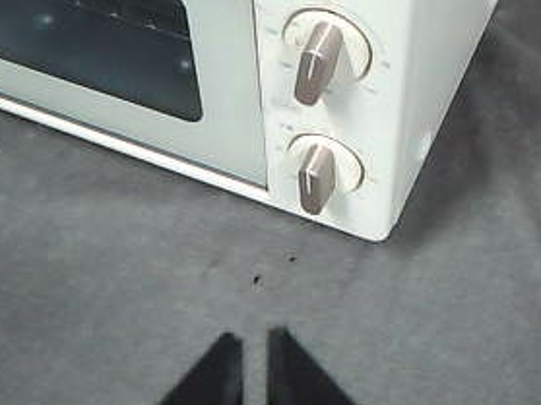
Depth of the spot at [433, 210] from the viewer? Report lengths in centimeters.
47.8 centimeters.
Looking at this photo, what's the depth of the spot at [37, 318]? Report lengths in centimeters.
45.0 centimeters.
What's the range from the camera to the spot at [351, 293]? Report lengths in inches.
17.7 inches.
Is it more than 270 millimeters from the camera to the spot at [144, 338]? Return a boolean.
True
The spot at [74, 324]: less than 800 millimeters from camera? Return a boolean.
True
